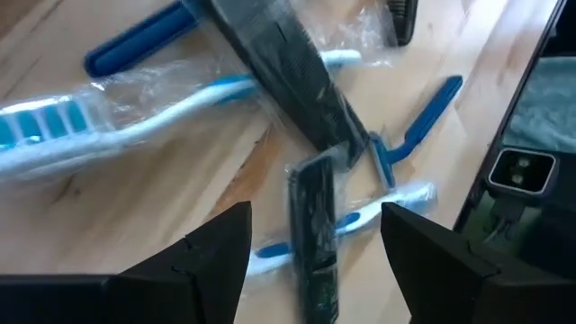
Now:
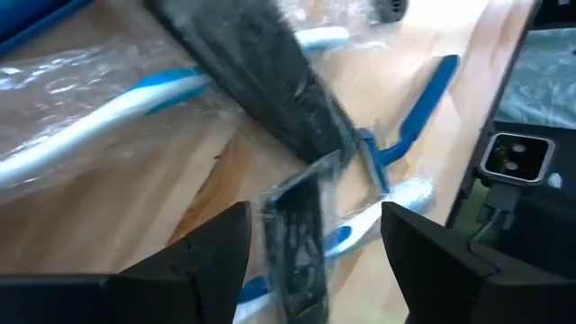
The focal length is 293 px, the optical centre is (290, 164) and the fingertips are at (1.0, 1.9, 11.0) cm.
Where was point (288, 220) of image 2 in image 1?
[307, 190]
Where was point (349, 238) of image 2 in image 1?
[358, 220]
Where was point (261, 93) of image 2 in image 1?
[293, 95]
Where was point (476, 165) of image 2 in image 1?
[483, 177]
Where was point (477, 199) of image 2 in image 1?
[484, 209]
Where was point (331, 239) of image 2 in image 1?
[342, 220]
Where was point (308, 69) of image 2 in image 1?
[327, 80]
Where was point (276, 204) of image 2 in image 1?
[299, 175]
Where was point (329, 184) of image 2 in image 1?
[342, 174]
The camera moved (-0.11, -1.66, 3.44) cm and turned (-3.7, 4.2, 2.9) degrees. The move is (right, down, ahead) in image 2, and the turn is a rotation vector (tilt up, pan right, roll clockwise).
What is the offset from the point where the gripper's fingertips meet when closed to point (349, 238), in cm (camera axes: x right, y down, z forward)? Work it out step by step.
Same point in image 1: (358, 220)
Lens distortion: small
Corrected for the turn = (358, 220) rotated by (3.7, -4.2, -2.9) degrees = (337, 197)
Shift in y = 197 − 238 = -41 px
Pixels from centre = 197 − 164 = 33 px
Depth = (focal length × move down − pixels from centre × move ahead) ÷ shift = (293 × (-1.66) − 33 × 3.44) ÷ (-41) = (-486.38 − 113.52) ÷ (-41) = -599.9 ÷ (-41) = 14.6 cm
Right of the camera = (x − centre x) × depth ÷ focal length = (349 − 290) × 14.6 ÷ 293 = 2.9 cm
Down from the camera = (y − centre y) × depth ÷ focal length = (238 − 164) × 14.6 ÷ 293 = 3.7 cm
Offset = (right, down, depth) − fingertips = (2.9, 3.7, 14.6) − (1.0, 1.9, 11.0) = (1.9, 1.8, 3.6) cm
Would closing now pinch that exact spot? no
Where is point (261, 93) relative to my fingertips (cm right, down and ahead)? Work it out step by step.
Same point in image 1: (293, 95)
Lens distortion: small
Corrected for the turn = (293, 95) rotated by (3.7, -4.2, -2.9) degrees = (267, 75)
Shift in y = 75 − 93 = -18 px
Pixels from centre = 75 − 164 = -89 px
Depth = (focal length × move down − pixels from centre × move ahead) ÷ shift = (293 × (-1.66) − (-89) × 3.44) ÷ (-18) = (-486.38 − (-306.16)) ÷ (-18) = -180.22 ÷ (-18) = 10.0 cm
Right of the camera = (x − centre x) × depth ÷ focal length = (261 − 290) × 10.0 ÷ 293 = -1.0 cm
Down from the camera = (y − centre y) × depth ÷ focal length = (93 − 164) × 10.0 ÷ 293 = -2.4 cm
Offset = (right, down, depth) − fingertips = (-1.0, -2.4, 10.0) − (1.0, 1.9, 11.0) = (-2.0, -4.3, -1.0) cm
Would closing now pinch that exact spot? no
